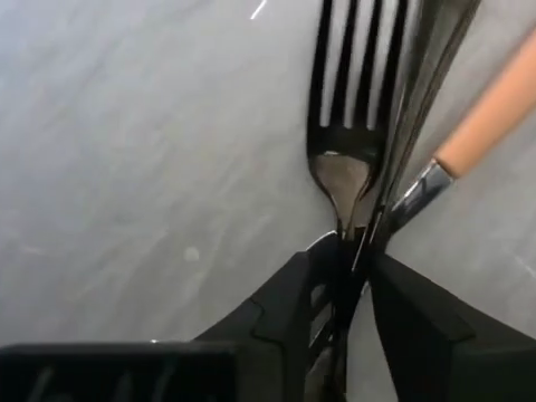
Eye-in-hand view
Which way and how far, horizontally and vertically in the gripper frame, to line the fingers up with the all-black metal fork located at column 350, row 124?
right 0.2 centimeters, then up 4.1 centimeters
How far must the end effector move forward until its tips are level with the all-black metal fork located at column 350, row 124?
0.9 centimeters
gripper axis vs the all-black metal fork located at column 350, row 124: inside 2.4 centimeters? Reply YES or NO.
NO
